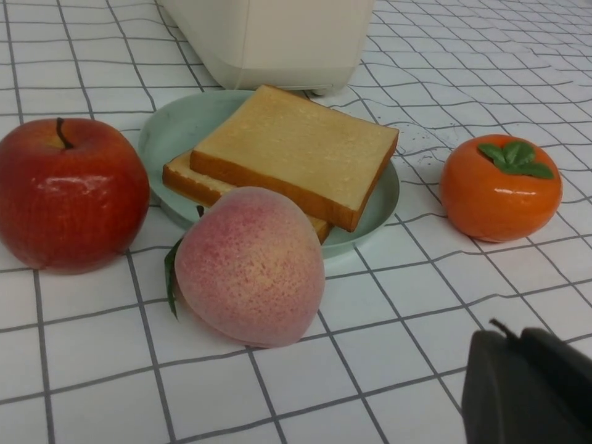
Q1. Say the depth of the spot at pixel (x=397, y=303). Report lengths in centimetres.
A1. 33.7

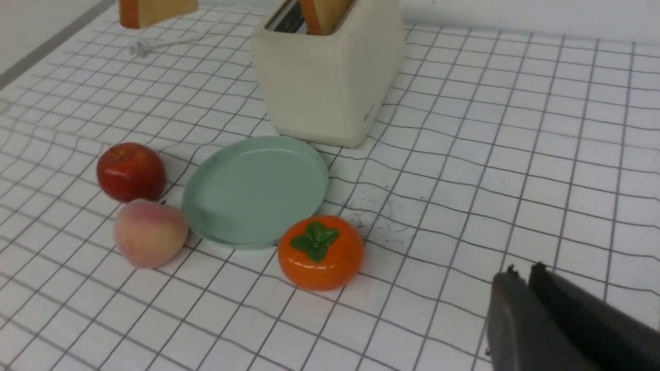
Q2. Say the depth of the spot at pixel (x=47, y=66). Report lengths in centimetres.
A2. 95.7

